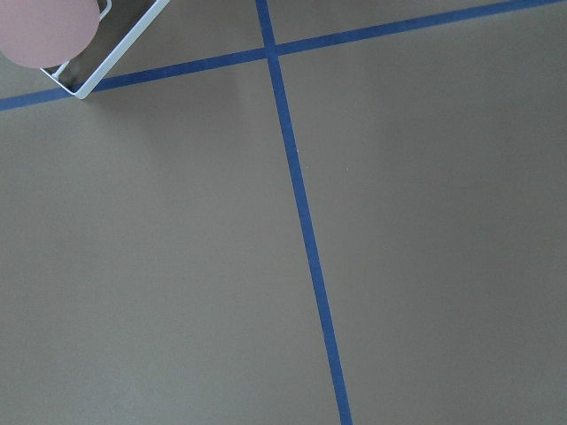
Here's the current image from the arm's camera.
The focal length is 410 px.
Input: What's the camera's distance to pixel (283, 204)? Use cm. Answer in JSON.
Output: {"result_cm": 36.5}
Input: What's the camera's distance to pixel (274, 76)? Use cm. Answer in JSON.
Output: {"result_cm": 36.4}
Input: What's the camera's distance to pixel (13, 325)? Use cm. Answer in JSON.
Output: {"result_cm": 35.8}
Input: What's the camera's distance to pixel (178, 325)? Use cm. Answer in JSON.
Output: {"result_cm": 36.2}
